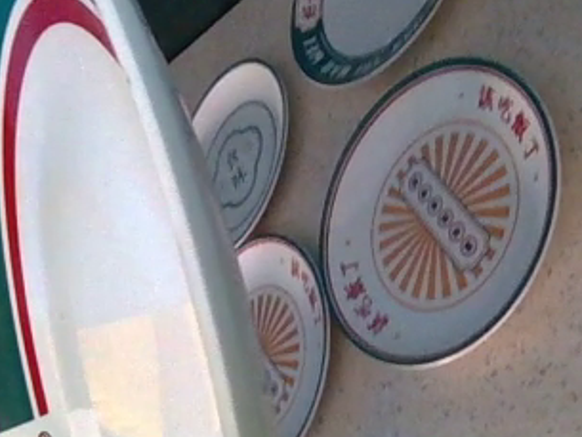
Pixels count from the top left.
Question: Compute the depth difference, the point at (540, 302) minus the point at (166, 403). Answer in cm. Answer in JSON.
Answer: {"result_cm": 22.4}

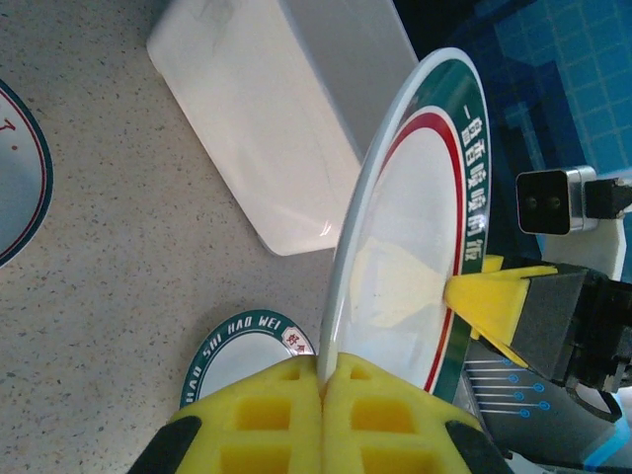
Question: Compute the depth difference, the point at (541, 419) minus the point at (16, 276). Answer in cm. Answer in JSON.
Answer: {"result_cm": 43.6}

